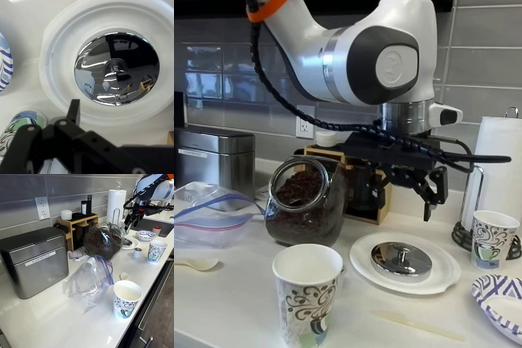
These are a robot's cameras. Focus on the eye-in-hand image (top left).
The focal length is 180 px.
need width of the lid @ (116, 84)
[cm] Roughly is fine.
13 cm
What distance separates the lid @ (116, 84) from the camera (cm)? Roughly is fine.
29 cm
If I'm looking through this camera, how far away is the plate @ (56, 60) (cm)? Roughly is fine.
27 cm
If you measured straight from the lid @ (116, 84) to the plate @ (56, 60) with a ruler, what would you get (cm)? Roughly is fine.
10 cm
